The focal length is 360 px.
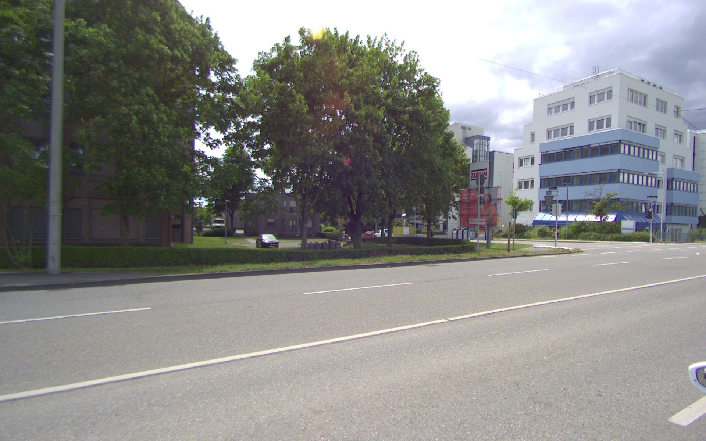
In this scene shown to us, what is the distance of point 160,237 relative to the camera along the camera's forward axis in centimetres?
2244

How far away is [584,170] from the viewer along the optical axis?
168 ft

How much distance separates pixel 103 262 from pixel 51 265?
3.32 m

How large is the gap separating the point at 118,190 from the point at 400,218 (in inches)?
2582

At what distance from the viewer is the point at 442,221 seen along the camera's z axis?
75.1 meters

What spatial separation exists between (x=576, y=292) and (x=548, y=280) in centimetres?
174

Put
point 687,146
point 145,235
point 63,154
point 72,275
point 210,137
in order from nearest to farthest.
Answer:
point 72,275 → point 63,154 → point 210,137 → point 145,235 → point 687,146

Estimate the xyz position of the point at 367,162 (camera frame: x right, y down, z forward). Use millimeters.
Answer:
(642, -3056, 18966)

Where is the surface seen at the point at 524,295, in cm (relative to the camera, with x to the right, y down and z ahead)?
(350, 144, 750)

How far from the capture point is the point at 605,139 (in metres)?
48.5

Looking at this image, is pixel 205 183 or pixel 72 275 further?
pixel 205 183

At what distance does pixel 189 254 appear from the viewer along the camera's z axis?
15456 mm

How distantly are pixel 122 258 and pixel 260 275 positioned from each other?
7629 mm

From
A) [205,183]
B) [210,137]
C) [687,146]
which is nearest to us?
[205,183]

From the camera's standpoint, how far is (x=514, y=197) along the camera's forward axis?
51034 mm

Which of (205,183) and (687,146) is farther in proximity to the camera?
(687,146)

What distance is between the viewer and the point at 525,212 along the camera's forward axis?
60172 millimetres

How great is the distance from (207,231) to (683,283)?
5085cm

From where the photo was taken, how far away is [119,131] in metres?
11.7

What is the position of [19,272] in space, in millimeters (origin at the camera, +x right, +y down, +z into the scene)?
(-9353, 1321, 10062)

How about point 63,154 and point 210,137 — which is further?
point 210,137

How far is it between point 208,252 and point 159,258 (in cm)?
192

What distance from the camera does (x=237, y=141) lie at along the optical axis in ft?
59.0
